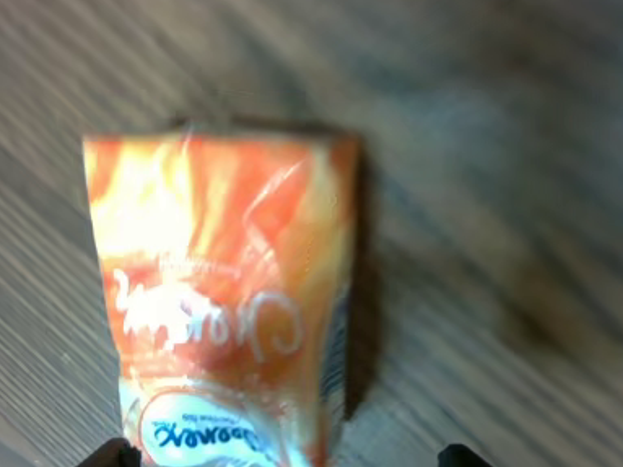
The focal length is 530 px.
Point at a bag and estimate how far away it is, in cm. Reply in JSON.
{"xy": [225, 215], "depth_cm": 9.6}
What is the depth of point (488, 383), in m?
0.117
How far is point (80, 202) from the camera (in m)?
0.142
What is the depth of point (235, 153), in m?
0.094
